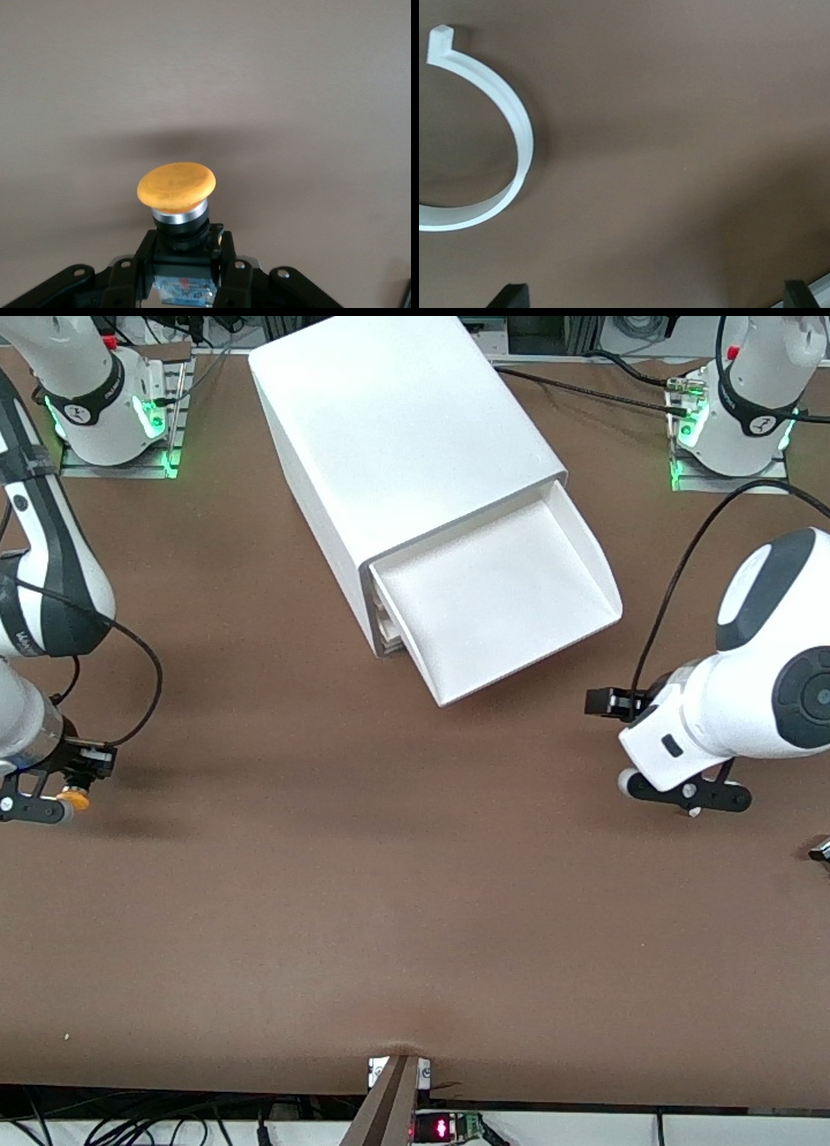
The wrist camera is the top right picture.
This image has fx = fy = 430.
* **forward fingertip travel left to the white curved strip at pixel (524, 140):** 7.7 inches
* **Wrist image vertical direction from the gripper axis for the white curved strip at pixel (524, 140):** up
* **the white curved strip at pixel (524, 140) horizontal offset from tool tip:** left: 4.9 inches
